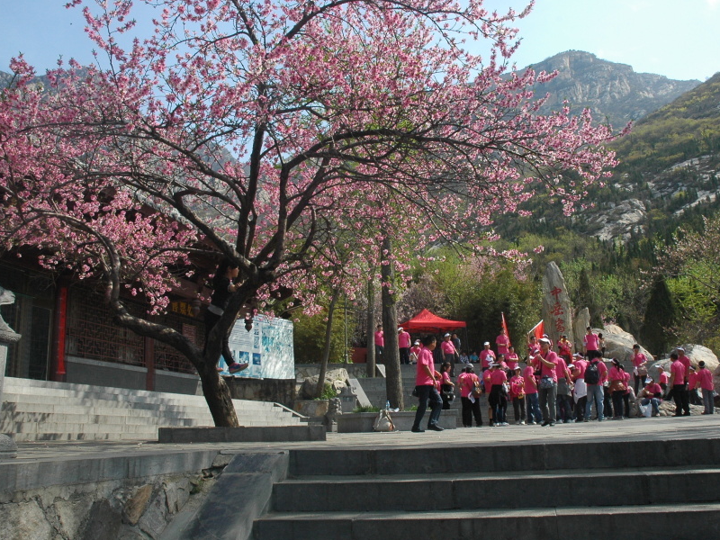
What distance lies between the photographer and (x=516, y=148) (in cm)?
950

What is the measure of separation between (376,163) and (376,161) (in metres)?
0.17

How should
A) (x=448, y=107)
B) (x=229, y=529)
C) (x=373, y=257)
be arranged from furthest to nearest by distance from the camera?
1. (x=373, y=257)
2. (x=448, y=107)
3. (x=229, y=529)

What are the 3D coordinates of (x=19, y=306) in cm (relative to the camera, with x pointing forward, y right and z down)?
(1485, -737, 79)

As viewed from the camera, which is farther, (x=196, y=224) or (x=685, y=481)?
(x=196, y=224)

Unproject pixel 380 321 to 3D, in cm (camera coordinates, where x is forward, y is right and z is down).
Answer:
(3693, 113, 285)

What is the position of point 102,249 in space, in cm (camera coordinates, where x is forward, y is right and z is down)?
(1213, -458, -36)

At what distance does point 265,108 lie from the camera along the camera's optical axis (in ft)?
28.4

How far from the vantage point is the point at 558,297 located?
89.0 feet

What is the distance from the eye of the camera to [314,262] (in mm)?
12542

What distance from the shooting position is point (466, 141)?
8730 millimetres

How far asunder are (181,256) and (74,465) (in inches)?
450

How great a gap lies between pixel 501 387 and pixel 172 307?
34.8ft

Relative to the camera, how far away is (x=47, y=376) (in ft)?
50.2

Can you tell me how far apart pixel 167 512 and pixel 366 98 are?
19.4ft

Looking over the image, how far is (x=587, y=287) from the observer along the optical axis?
173 ft

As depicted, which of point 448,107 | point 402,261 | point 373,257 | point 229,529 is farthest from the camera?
point 402,261

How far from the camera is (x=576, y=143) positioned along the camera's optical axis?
373 inches

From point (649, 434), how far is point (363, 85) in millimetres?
5483

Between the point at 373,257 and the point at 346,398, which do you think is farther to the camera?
the point at 346,398

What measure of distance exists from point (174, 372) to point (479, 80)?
46.8 ft

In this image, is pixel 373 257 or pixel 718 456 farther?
pixel 373 257

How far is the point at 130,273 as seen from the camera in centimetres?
1188
